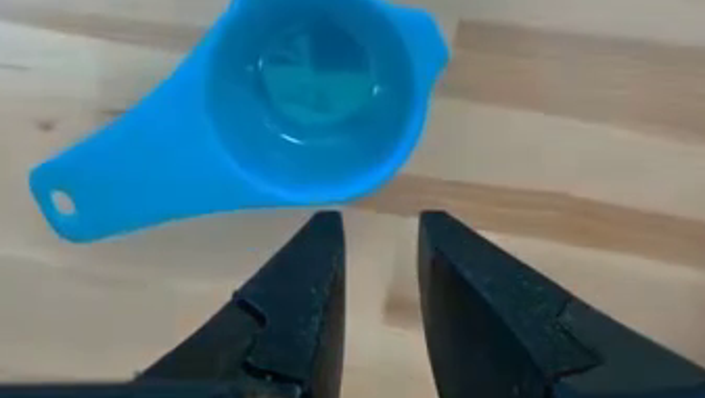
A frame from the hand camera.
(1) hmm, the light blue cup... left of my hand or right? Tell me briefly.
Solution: Left, as far as I can tell.
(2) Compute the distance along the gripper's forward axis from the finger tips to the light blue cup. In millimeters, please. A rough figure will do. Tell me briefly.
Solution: Close to 102 mm.
